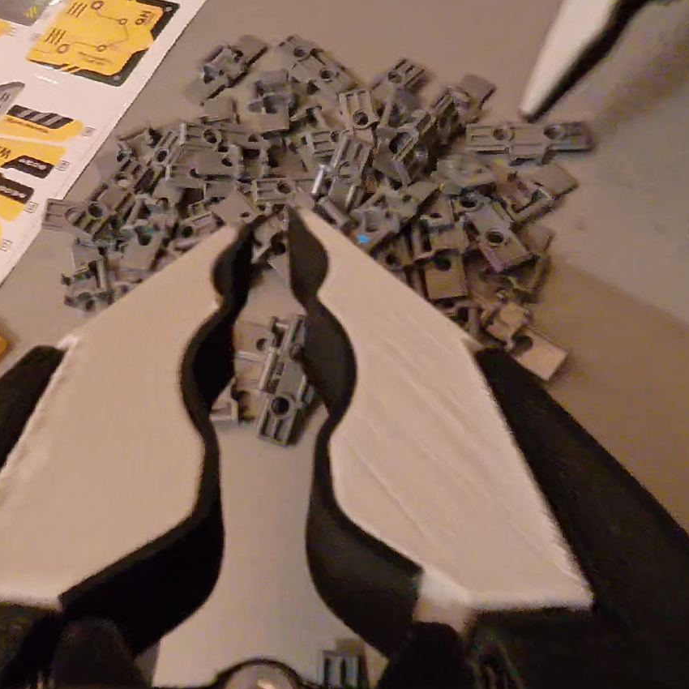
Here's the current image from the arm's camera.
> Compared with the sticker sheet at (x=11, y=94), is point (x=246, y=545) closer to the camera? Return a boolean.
true
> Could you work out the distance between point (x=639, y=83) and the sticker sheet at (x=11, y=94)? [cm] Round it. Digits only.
25
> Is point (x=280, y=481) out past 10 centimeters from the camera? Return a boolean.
true
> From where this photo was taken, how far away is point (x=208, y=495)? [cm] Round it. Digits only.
7
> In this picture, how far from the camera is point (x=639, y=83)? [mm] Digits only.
234
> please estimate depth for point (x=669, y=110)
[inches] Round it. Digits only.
9
